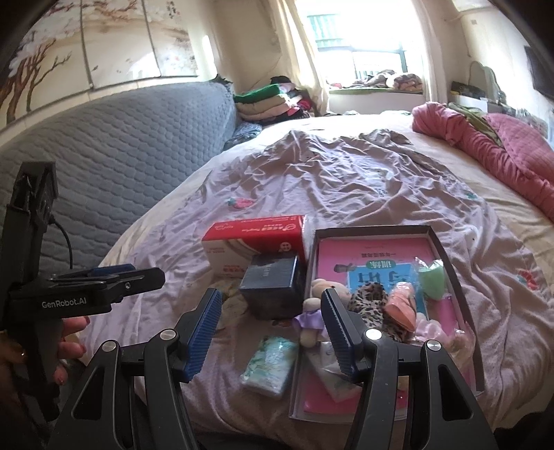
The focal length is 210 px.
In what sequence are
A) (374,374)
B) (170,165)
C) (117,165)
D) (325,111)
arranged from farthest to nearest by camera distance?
(325,111) > (170,165) > (117,165) > (374,374)

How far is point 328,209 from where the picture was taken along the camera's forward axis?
48.2cm

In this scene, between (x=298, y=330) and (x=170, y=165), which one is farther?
(x=170, y=165)

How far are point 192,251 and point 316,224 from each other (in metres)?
0.281

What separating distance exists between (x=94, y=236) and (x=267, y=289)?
0.622 meters

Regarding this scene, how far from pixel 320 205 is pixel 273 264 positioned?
0.252 metres

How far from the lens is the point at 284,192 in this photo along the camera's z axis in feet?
1.855

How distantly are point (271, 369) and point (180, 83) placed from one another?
1.641m

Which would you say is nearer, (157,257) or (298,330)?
(298,330)

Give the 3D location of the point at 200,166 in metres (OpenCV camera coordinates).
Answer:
(-0.410, -0.400, 1.114)

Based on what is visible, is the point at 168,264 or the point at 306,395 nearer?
the point at 306,395

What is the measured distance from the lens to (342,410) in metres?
0.161

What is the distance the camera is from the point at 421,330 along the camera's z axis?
181 mm

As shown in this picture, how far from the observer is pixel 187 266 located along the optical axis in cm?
42.3

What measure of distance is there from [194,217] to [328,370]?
0.540 m

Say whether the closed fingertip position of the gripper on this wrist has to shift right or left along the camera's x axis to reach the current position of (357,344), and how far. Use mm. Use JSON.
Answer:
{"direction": "right", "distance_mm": 31}

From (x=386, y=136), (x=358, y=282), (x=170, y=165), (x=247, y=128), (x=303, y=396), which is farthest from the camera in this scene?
(x=247, y=128)

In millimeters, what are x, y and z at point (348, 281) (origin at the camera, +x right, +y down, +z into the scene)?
(115, 67, 305)

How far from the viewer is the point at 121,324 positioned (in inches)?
12.42

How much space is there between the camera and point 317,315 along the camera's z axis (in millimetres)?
226

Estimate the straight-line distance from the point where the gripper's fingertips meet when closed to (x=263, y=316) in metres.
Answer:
0.191

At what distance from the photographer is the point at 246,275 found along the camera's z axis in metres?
0.298

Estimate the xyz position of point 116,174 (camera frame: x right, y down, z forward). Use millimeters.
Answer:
(-582, -231, 616)

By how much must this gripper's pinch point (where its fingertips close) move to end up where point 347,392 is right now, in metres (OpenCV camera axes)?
(0.074, 0.119, 0.035)

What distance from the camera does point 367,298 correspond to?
22.4cm

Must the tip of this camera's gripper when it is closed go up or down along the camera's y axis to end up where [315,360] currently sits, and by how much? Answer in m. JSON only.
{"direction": "down", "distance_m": 0.098}
